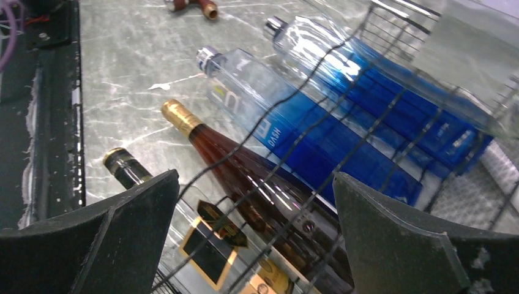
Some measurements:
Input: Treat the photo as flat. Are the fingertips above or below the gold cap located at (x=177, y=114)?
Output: below
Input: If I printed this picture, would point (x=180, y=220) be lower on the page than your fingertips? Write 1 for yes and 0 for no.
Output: 1
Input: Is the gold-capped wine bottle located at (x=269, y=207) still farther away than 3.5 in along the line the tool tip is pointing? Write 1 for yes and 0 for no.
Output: 0
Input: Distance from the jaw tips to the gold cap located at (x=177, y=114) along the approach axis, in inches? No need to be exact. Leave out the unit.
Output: 6
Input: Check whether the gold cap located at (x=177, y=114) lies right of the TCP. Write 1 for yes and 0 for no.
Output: 0
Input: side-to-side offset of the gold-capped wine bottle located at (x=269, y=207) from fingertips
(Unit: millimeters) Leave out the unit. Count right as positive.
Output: 11
